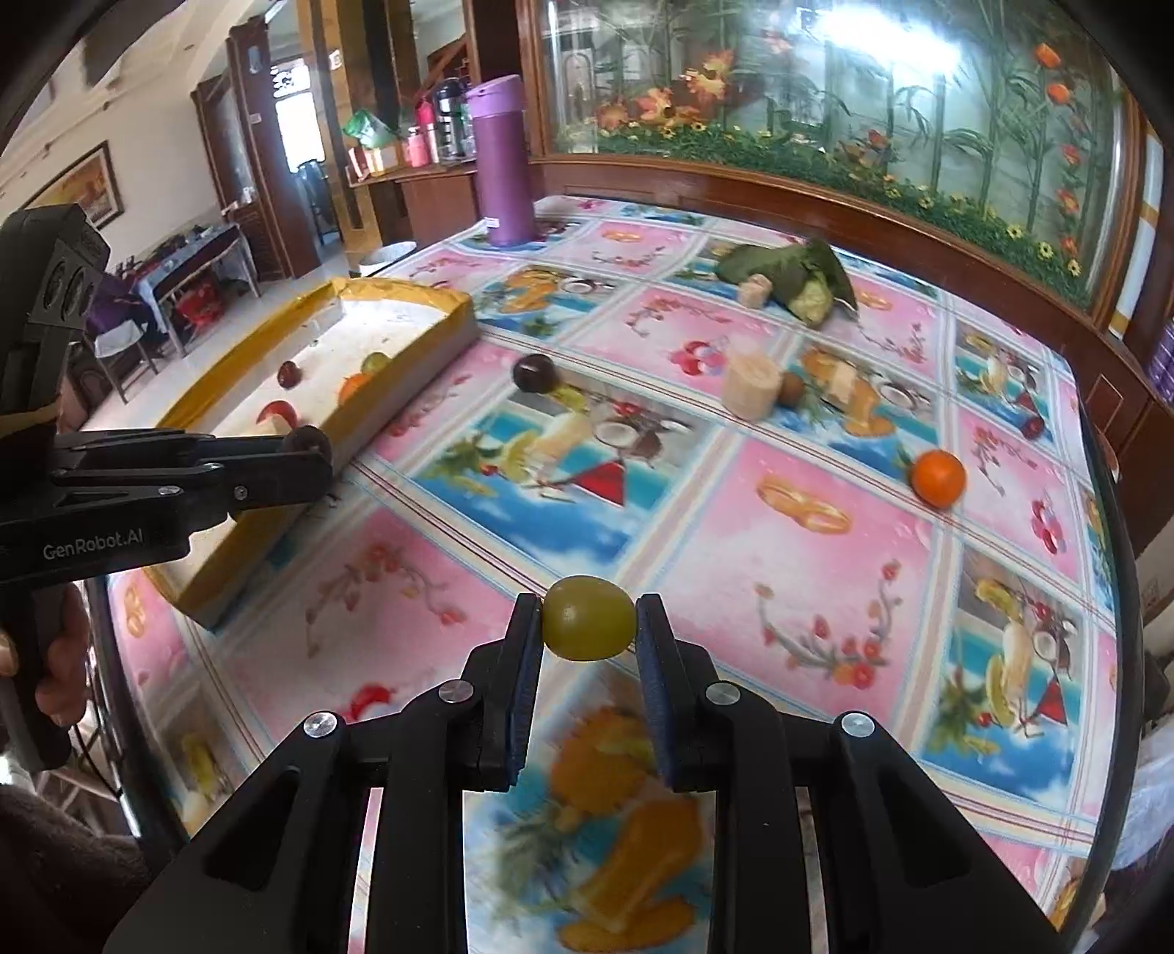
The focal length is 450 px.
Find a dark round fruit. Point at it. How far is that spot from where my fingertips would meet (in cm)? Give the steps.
Where the fingertips would meet: pixel (587, 614), depth ≈ 12.9 cm
Dark round fruit: pixel (536, 376), depth ≈ 27.0 cm
Ahead = object depth - fingertip depth = 27.0 - 12.9 = 14.1 cm
Right of the fingertips ≈ -3.0 cm
Down from the fingertips ≈ -10.6 cm
Straight-line distance = sqrt(ahead^2 + right^2 + down^2) = sqrt(14.1^2 + (-3.0)^2 + (-10.6)^2) = 17.9 cm
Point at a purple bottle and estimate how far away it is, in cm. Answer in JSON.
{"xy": [499, 200], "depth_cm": 44.6}
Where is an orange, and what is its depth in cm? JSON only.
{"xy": [939, 475], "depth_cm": 18.8}
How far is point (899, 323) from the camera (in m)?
0.329
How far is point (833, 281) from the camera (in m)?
0.306
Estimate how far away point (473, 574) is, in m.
0.198
